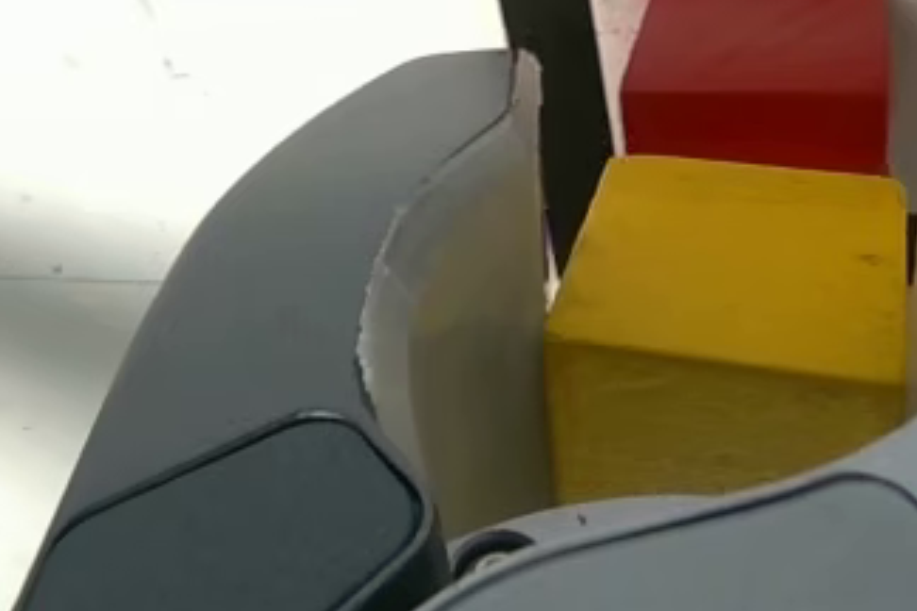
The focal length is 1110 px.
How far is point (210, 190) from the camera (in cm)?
25.8
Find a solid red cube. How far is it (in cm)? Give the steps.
Position in the image: (754, 72)
Edges: (626, 76), (890, 76)
Apparent size = 890 - 626 = 264 px
True size ≈ 4.0 cm
Depth = focal length × true size / apparent size = 1110 × 4.0 / 264 = 16.8 cm
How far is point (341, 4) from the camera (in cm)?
22.0
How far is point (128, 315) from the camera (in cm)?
29.1
